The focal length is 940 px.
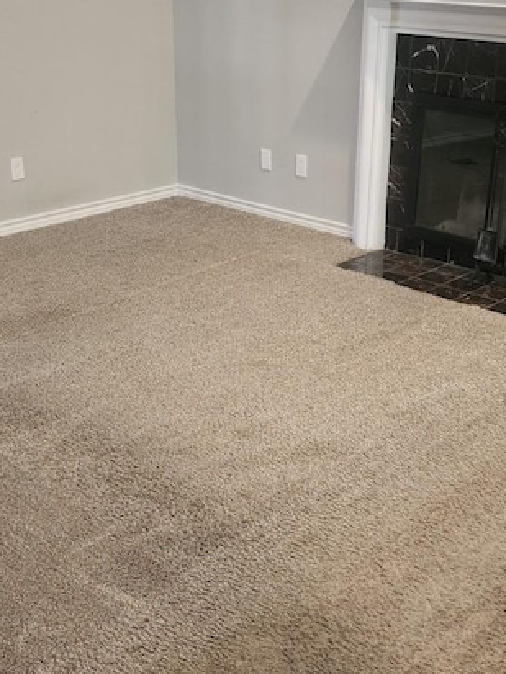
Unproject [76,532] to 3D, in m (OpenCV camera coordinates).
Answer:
(-0.42, 0.46, 2.25)

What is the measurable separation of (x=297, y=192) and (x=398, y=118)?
735mm

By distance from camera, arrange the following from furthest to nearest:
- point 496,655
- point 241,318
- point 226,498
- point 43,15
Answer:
point 43,15 → point 241,318 → point 226,498 → point 496,655

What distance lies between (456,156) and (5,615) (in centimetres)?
279

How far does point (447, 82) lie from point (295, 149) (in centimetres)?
92

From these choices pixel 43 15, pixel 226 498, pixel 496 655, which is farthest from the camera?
pixel 43 15

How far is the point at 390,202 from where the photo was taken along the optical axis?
167 inches

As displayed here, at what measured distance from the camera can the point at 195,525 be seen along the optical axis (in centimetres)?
227

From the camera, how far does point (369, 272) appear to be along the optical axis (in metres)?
4.00

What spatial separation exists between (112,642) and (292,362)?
1392mm

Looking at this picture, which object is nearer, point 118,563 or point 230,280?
point 118,563

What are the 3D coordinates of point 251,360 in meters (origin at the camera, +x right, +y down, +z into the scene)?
(0.00, 0.08, 3.14)

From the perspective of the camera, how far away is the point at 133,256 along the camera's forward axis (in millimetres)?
4215

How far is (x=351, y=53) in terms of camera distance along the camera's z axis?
4193 millimetres

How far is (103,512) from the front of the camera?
91.6 inches

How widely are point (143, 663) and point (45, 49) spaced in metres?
3.34

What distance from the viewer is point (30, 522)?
7.53ft

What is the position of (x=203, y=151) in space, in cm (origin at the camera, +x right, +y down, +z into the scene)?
(-26, -99, 501)

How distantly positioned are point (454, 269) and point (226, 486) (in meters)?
2.00

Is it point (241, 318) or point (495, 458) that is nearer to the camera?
point (495, 458)

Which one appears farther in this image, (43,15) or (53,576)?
(43,15)

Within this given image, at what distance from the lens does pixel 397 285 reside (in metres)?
3.85

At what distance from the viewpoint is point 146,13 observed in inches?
189
